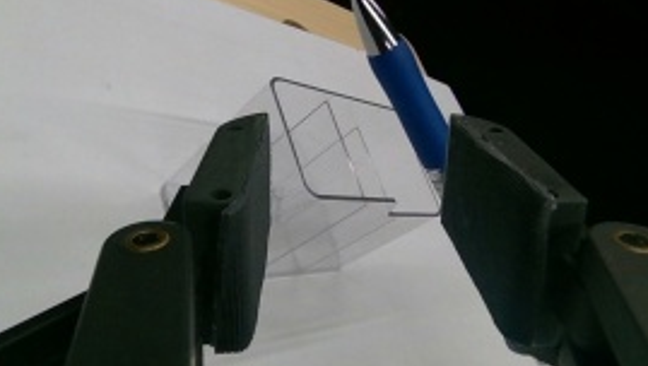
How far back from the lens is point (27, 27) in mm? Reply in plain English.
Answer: That's 282mm.
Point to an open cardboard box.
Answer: The camera can't see the open cardboard box from here.
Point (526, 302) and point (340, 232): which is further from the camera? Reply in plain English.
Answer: Point (340, 232) is further away.
